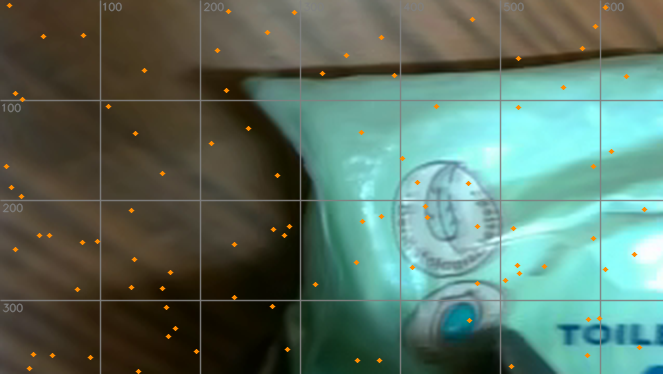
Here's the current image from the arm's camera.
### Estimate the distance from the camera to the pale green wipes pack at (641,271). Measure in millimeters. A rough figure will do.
96mm

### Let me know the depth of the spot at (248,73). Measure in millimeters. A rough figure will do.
94mm

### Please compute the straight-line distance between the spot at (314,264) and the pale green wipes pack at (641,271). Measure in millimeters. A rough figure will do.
47mm

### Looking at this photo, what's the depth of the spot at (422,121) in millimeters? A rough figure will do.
92mm

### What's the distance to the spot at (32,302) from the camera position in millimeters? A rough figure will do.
95mm

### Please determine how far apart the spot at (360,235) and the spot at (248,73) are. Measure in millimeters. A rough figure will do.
27mm

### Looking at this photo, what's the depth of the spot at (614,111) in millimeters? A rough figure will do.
97mm

